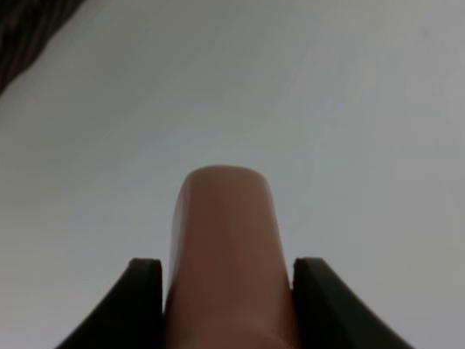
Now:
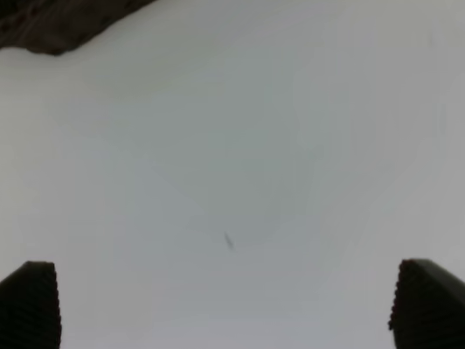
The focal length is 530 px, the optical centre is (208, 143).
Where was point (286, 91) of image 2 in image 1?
[250, 111]
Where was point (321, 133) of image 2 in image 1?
[305, 156]
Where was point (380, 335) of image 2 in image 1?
out of view
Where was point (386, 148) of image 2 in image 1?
[389, 159]
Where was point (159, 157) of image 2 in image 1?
[108, 226]
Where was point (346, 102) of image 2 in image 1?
[331, 111]
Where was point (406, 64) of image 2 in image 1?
[401, 43]
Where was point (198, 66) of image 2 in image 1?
[127, 100]
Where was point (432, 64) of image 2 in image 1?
[435, 37]
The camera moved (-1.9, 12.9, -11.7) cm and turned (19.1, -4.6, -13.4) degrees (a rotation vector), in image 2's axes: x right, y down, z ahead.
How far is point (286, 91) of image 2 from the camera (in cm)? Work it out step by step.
Match in image 1: (250, 111)
Lens distortion: small
Without the rotation = (250, 111) rotated by (-19.1, 4.6, 13.4) degrees = (281, 307)
Shift in y = 307 - 91 = 216 px
Pixels from centre = 307 - 143 = 164 px
Depth = (focal length * move down - pixels from centre * move ahead) / shift = (530 * 12.9 - 164 * (-11.7)) / 216 = (6837 - (-1918.8)) / 216 = 8755.8 / 216 = 40.5 cm
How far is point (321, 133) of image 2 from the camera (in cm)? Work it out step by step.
Match in image 1: (305, 156)
Lens distortion: small
Without the rotation = (305, 156) rotated by (-19.1, 4.6, 13.4) degrees = (331, 372)
Shift in y = 372 - 133 = 239 px
Pixels from centre = 372 - 143 = 229 px
Depth = (focal length * move down - pixels from centre * move ahead) / shift = (530 * 12.9 - 229 * (-11.7)) / 239 = (6837 - (-2679.3)) / 239 = 9516.3 / 239 = 39.8 cm
